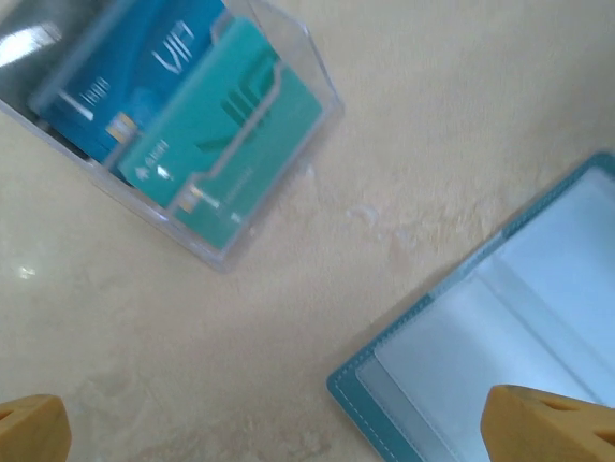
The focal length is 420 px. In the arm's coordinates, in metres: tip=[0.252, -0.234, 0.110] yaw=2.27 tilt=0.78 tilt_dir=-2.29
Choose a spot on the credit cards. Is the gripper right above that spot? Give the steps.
Credit cards: at (196, 118)
Spot straight below the gripper: (303, 400)
Offset right in the picture: about -0.039 m
Offset up in the picture: about 0.114 m
Picture right, in the arm's axes = (cos(yaw), sin(yaw)) = (cos(2.27), sin(2.27)) = (-0.644, 0.765)
Picture up, in the arm's axes = (-sin(yaw), cos(yaw)) = (-0.765, -0.644)
Move = offset right * picture right + offset up * picture up = -0.039 * (-0.644, 0.765) + 0.114 * (-0.765, -0.644) = (-0.062, -0.103) m
New position = tip + move = (0.252, -0.234) + (-0.062, -0.103) = (0.190, -0.337) m
Distance to move = sqrt((-0.062)^2 + (-0.103)^2) = 0.120 m
Lined up (within 0.02 m)? 0.120 >= 0.02, so no
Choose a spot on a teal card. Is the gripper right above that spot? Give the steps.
Teal card: at (250, 118)
Spot straight below the gripper: (303, 400)
Offset right in the picture: about -0.016 m
Offset up in the picture: about 0.113 m
Picture right, in the arm's axes = (cos(yaw), sin(yaw)) = (cos(2.27), sin(2.27)) = (-0.644, 0.765)
Picture up, in the arm's axes = (-sin(yaw), cos(yaw)) = (-0.765, -0.644)
Move = offset right * picture right + offset up * picture up = -0.016 * (-0.644, 0.765) + 0.113 * (-0.765, -0.644) = (-0.076, -0.085) m
New position = tip + move = (0.252, -0.234) + (-0.076, -0.085) = (0.176, -0.319) m
Distance to move = sqrt((-0.076)^2 + (-0.085)^2) = 0.114 m
Lined up (within 0.02 m)? 0.114 >= 0.02, so no
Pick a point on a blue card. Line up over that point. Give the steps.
Blue card: at (159, 54)
Spot straight below the gripper: (303, 400)
Offset right in the picture: about -0.055 m
Offset up in the picture: about 0.143 m
Picture right, in the arm's axes = (cos(yaw), sin(yaw)) = (cos(2.27), sin(2.27)) = (-0.644, 0.765)
Picture up, in the arm's axes = (-sin(yaw), cos(yaw)) = (-0.765, -0.644)
Move = offset right * picture right + offset up * picture up = -0.055 * (-0.644, 0.765) + 0.143 * (-0.765, -0.644) = (-0.074, -0.134) m
New position = tip + move = (0.252, -0.234) + (-0.074, -0.134) = (0.178, -0.368) m
Distance to move = sqrt((-0.074)^2 + (-0.134)^2) = 0.153 m
Lined up already (within 0.02 m)? 0.153 >= 0.02, so no
